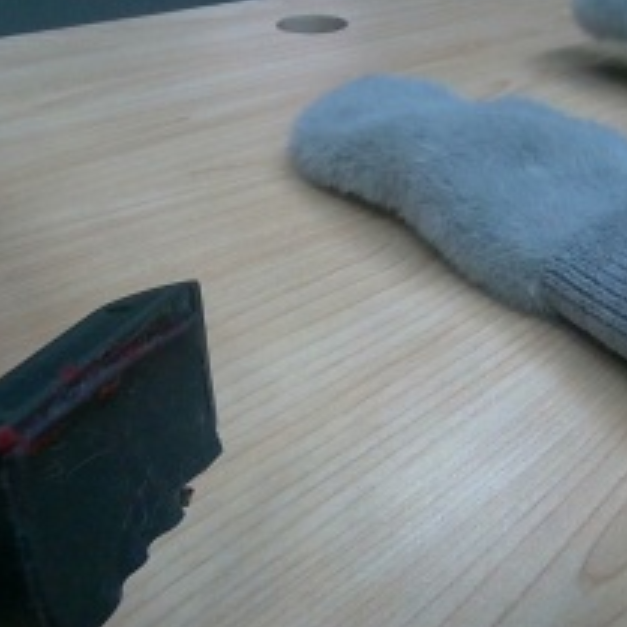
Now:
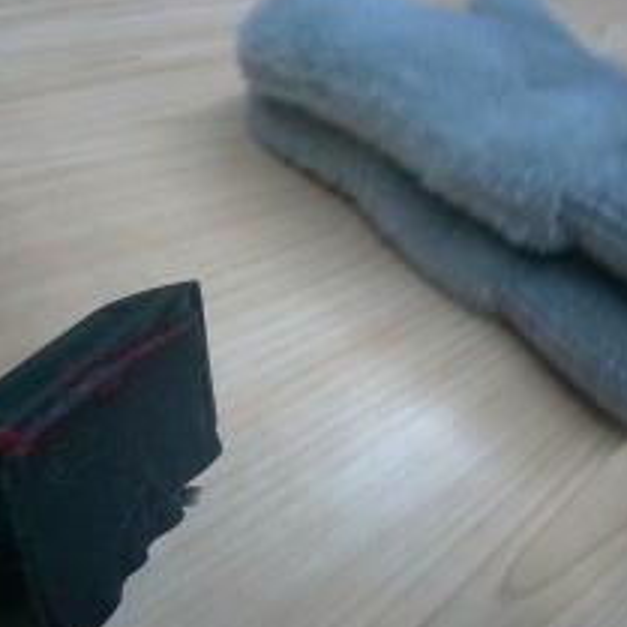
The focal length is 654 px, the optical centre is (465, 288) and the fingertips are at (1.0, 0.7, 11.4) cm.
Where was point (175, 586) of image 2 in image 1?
[248, 588]
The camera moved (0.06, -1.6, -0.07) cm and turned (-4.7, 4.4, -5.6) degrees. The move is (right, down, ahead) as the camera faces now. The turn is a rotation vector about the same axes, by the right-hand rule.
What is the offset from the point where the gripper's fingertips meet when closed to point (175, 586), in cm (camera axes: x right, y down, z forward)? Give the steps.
Match in image 1: (248, 588)
Lens distortion: small
With the camera's turn undone = (248, 588) rotated by (4.7, -4.4, 5.6) degrees = (173, 509)
Shift in y = 509 − 586 = -77 px
Pixels from centre = 509 − 288 = 221 px
Depth = (focal length × move down − pixels from centre × move ahead) ÷ shift = (654 × (-1.6) − 221 × (-0.07)) ÷ (-77) = (-1046.4 − (-15.47)) ÷ (-77) = -1030.93 ÷ (-77) = 13.4 cm
Right of the camera = (x − centre x) × depth ÷ focal length = (175 − 465) × 13.4 ÷ 654 = -5.9 cm
Down from the camera = (y − centre y) × depth ÷ focal length = (586 − 288) × 13.4 ÷ 654 = 6.1 cm
From the fingertips = (right, down, depth) − fingertips = (-5.9, 6.1, 13.4) − (1.0, 0.7, 11.4) = (-6.9, 5.4, 2.0) cm
Would closing now pinch that exact spot? no
